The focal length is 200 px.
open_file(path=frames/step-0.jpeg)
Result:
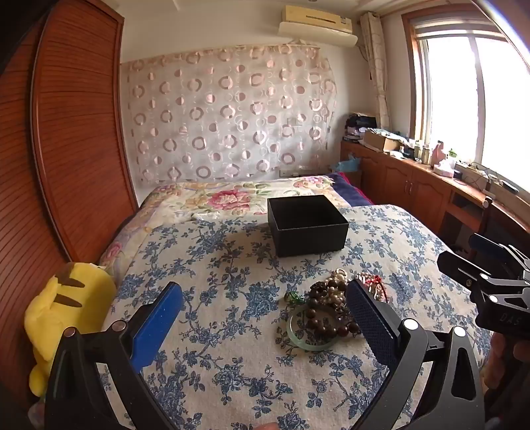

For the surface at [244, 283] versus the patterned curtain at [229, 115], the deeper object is the patterned curtain at [229, 115].
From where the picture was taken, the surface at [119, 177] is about 1011 millimeters away.
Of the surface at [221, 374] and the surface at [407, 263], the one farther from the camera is the surface at [407, 263].
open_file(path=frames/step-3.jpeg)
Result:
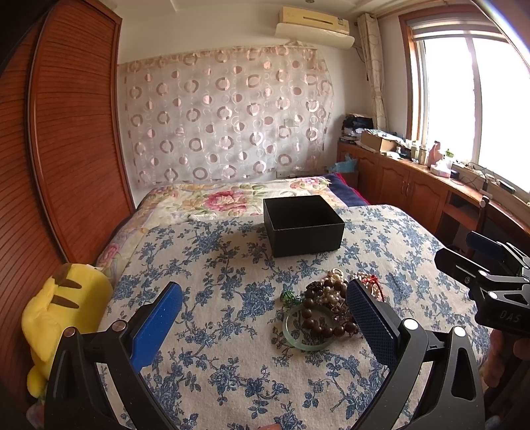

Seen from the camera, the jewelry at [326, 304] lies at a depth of 245 millimeters.
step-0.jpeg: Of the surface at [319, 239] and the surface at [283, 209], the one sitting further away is the surface at [283, 209].
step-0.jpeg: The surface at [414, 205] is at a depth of 1269 millimeters.
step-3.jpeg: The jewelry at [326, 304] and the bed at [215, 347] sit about 151 millimeters from each other.
